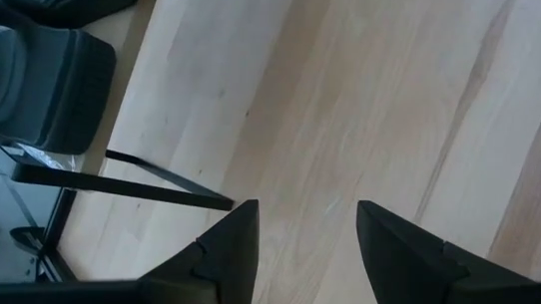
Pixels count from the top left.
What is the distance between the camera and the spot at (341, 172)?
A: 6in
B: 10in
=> B
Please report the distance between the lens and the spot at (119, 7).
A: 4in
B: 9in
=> B
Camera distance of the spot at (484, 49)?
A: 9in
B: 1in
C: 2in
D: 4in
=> A
